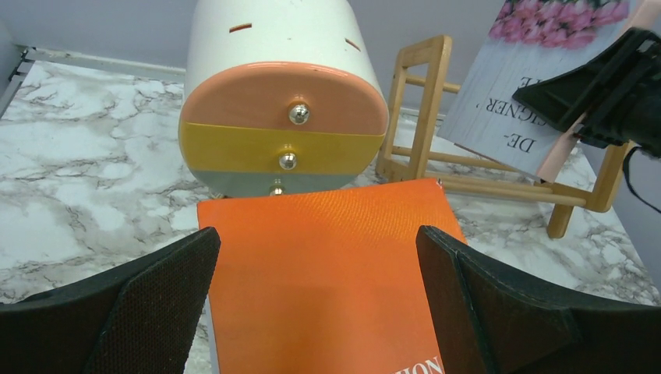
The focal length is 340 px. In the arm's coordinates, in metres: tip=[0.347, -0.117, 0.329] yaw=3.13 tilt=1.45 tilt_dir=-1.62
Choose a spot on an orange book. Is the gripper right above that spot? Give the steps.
Orange book: at (317, 304)
Where the gripper would land: (295, 270)
Offset right in the picture: about 0.013 m
Offset up in the picture: about -0.018 m
Picture right, in the arm's axes = (cos(yaw), sin(yaw)) = (cos(3.13), sin(3.13)) = (-1.000, 0.012)
Picture up, in the arm's axes = (-sin(yaw), cos(yaw)) = (-0.012, -1.000)
Move = offset right * picture right + offset up * picture up = 0.013 * (-1.000, 0.012) + (-0.018) * (-0.012, -1.000) = (-0.013, 0.018) m
Goal = tip + move = (0.347, -0.117) + (-0.013, 0.018) = (0.334, -0.099) m
Length of the move = sqrt((-0.013)^2 + 0.018^2) = 0.022 m
Lined up (within 0.02 m)? 0.022 >= 0.02, so no
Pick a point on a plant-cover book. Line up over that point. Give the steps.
Plant-cover book: at (549, 34)
Where the gripper would land: (295, 270)
Offset right in the picture: about 0.265 m
Offset up in the picture: about 0.281 m
Picture right, in the arm's axes = (cos(yaw), sin(yaw)) = (cos(3.13), sin(3.13)) = (-1.000, 0.012)
Picture up, in the arm's axes = (-sin(yaw), cos(yaw)) = (-0.012, -1.000)
Move = offset right * picture right + offset up * picture up = 0.265 * (-1.000, 0.012) + 0.281 * (-0.012, -1.000) = (-0.268, -0.278) m
Goal = tip + move = (0.347, -0.117) + (-0.268, -0.278) = (0.079, -0.395) m
Length of the move = sqrt((-0.268)^2 + (-0.278)^2) = 0.386 m
Lined up to begin with (within 0.02 m)? 0.386 >= 0.02, so no
